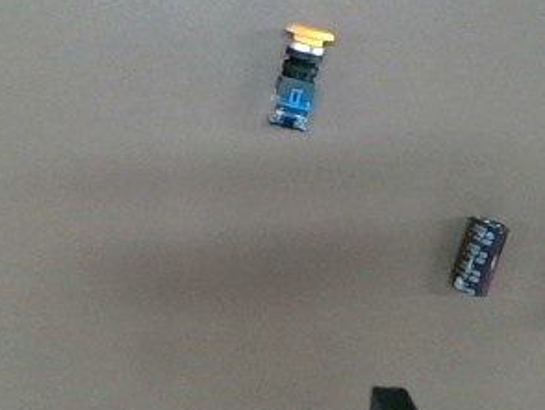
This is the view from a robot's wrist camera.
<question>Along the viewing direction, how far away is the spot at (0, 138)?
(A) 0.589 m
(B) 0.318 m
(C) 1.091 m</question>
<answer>A</answer>
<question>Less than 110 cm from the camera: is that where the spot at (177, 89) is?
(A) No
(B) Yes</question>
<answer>B</answer>
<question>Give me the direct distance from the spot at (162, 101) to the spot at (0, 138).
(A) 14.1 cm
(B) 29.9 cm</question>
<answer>A</answer>
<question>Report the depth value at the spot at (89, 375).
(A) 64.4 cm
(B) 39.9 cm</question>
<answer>A</answer>
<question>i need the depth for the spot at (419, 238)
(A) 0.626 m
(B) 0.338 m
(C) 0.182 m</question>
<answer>A</answer>
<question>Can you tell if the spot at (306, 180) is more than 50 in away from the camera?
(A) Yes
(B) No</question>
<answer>B</answer>
